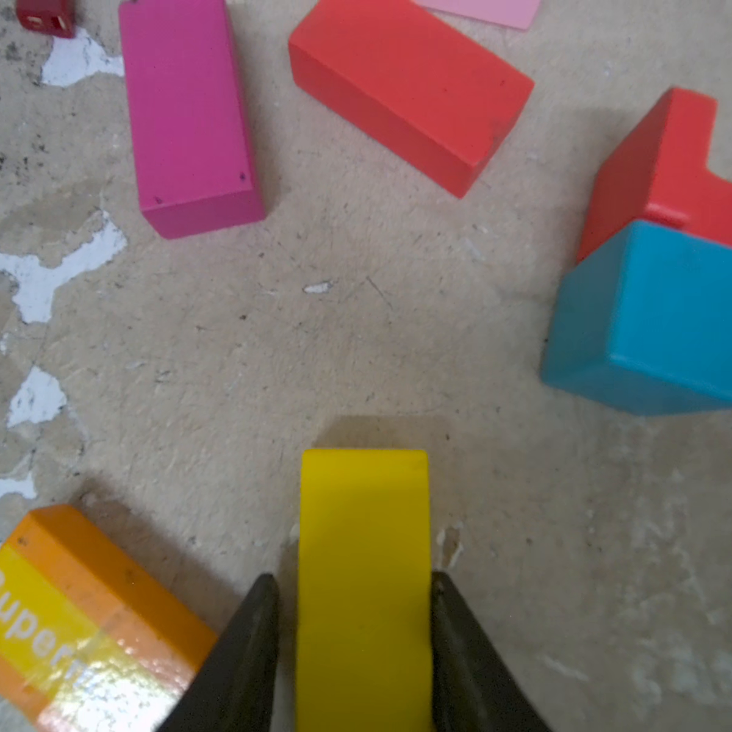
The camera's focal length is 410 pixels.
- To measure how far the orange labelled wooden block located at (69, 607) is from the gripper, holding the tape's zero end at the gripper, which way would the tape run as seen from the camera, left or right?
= left
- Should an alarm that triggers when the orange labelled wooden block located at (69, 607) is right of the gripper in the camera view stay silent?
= yes
